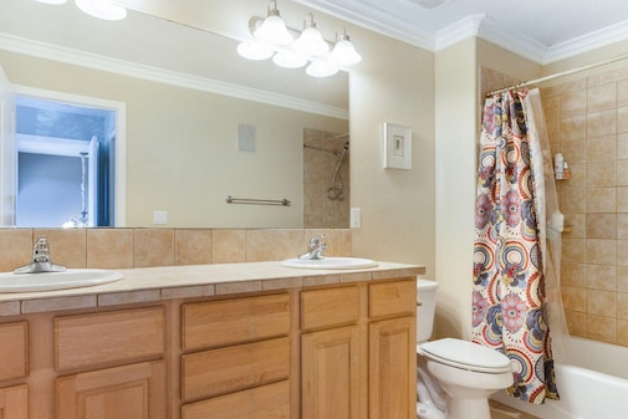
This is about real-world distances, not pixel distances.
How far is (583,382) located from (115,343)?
2.21 meters

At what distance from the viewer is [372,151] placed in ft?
7.67

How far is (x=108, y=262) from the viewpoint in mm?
1594

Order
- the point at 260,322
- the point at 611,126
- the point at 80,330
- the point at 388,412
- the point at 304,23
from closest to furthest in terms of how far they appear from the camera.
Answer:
the point at 80,330 < the point at 260,322 < the point at 388,412 < the point at 304,23 < the point at 611,126

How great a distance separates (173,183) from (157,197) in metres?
0.09

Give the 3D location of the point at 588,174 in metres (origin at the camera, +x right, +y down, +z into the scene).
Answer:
(1.85, -0.23, 2.59)

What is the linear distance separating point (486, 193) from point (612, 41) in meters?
1.35

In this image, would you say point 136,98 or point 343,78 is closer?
point 136,98

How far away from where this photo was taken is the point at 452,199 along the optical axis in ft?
8.39

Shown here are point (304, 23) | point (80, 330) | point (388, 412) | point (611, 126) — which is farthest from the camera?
point (611, 126)

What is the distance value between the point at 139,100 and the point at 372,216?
1351mm

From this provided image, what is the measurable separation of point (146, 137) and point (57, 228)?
0.51 m

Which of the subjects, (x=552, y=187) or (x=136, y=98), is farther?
(x=552, y=187)

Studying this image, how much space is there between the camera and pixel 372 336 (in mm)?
1630

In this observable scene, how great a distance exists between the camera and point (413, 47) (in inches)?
101

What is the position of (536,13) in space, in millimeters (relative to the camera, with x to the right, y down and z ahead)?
(1328, -1166, 2359)

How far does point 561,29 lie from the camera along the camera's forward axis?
2.55m

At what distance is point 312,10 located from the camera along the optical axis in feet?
7.13

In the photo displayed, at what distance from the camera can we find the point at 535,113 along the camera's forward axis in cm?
226

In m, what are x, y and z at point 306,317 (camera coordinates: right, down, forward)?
(-0.03, 0.41, 1.46)

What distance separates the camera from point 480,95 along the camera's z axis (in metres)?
2.47

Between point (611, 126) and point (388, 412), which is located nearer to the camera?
point (388, 412)

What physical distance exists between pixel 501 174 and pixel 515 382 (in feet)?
3.81
